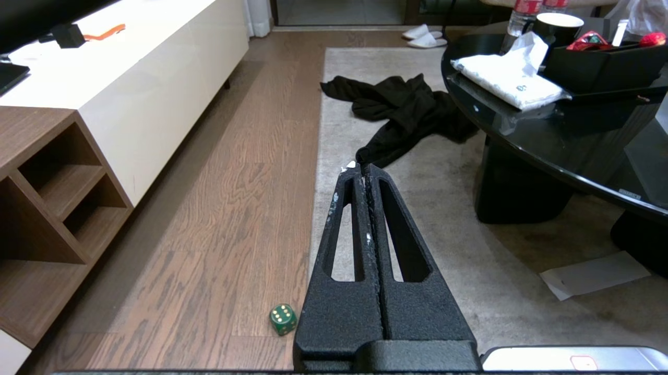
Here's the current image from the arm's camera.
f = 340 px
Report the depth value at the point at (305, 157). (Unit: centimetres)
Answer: Approx. 121.6 centimetres
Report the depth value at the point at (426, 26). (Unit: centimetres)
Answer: Approx. 209.9 centimetres
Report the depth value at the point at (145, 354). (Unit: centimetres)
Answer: Approx. 72.8 centimetres
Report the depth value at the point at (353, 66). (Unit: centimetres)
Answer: Approx. 178.8 centimetres
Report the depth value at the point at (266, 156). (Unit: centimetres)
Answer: Approx. 122.7 centimetres
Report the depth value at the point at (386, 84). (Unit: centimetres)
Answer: Approx. 139.8 centimetres
